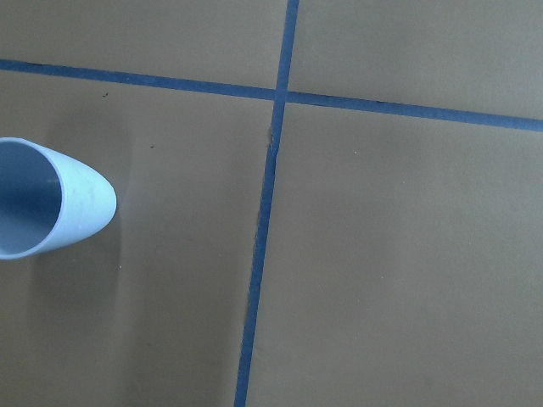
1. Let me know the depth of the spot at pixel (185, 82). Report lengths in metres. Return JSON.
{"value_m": 0.357}
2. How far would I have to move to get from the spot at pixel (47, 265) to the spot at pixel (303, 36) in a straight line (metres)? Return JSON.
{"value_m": 0.312}
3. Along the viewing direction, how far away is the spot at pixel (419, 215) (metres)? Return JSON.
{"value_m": 0.346}
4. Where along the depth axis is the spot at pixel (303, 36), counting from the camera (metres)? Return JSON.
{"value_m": 0.355}
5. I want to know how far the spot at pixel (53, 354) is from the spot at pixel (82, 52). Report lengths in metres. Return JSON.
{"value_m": 0.277}
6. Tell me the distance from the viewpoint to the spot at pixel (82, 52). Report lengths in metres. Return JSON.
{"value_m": 0.362}
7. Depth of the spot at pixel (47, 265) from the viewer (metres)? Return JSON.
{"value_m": 0.357}
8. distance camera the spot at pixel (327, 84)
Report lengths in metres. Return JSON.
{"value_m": 0.352}
